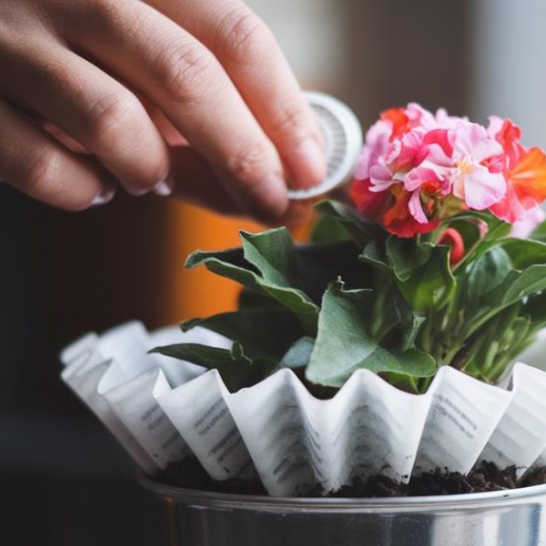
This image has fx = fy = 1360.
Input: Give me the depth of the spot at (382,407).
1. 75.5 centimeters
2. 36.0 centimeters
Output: 2
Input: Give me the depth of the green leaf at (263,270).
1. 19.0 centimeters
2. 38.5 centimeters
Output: 2
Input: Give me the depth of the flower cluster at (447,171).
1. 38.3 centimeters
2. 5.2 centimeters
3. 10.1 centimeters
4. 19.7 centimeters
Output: 1
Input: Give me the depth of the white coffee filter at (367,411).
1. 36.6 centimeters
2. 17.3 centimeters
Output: 1
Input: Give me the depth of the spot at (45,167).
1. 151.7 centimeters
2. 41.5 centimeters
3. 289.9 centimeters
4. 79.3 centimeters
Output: 2
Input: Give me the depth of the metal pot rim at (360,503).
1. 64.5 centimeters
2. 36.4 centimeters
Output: 2
